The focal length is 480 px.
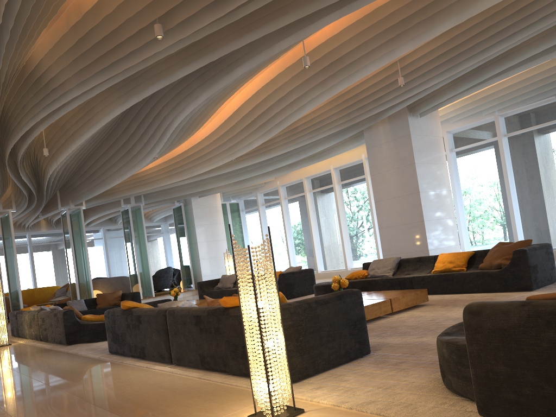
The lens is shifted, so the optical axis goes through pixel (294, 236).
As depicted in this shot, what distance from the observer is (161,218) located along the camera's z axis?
2438 centimetres

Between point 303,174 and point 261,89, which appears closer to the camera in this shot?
point 261,89

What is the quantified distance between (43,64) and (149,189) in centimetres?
874

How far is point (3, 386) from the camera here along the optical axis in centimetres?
516

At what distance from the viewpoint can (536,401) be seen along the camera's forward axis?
212 centimetres

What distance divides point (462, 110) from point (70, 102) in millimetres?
8685

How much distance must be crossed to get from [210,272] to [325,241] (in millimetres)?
4499

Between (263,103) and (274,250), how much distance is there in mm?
9712

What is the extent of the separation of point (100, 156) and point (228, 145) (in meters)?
3.32

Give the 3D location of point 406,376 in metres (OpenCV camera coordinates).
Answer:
(0.77, 0.96, 3.31)

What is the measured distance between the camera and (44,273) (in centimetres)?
2106

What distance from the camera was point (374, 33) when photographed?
21.5 ft

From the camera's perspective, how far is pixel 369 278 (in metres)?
8.84

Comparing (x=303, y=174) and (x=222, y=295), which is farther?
(x=303, y=174)

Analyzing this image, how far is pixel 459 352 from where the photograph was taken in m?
2.66

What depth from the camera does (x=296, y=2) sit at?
5234mm

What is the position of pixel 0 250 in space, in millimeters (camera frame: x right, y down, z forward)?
(-12287, 596, 20096)

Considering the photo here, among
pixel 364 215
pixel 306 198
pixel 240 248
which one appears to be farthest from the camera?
pixel 306 198

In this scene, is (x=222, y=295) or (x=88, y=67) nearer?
(x=88, y=67)

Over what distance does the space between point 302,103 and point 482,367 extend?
7.07 meters

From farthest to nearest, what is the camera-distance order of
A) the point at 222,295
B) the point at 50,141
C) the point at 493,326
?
the point at 222,295
the point at 50,141
the point at 493,326

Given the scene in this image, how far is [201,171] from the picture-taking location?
13.1 m

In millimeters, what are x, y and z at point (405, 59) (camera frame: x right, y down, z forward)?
(1865, -2967, 8078)
